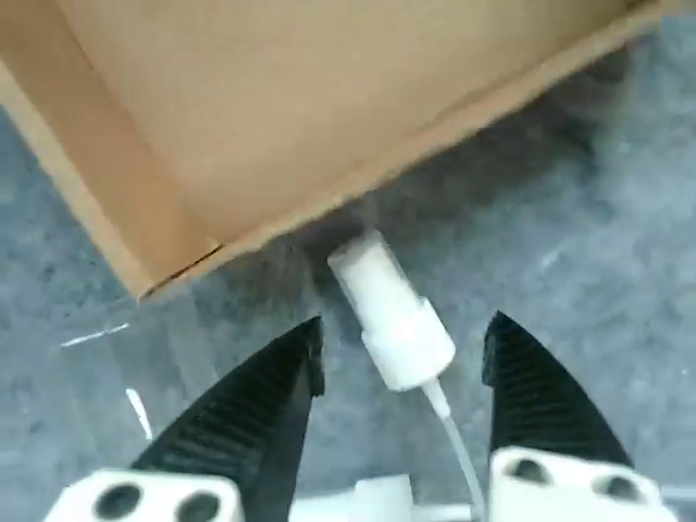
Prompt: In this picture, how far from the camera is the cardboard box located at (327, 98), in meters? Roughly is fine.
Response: 0.14 meters.

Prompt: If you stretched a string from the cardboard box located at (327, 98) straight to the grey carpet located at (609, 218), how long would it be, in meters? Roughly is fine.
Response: 0.09 meters.

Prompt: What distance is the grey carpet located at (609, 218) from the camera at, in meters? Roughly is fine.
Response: 0.14 meters.

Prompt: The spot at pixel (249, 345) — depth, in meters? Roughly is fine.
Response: 0.15 meters.

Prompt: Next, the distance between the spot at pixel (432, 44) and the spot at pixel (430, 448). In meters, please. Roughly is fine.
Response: 0.12 meters.

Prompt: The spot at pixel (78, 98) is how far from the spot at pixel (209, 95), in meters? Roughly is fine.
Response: 0.03 meters.

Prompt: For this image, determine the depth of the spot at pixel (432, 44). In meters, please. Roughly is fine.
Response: 0.13 meters.

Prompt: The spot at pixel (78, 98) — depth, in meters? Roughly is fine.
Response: 0.12 meters.

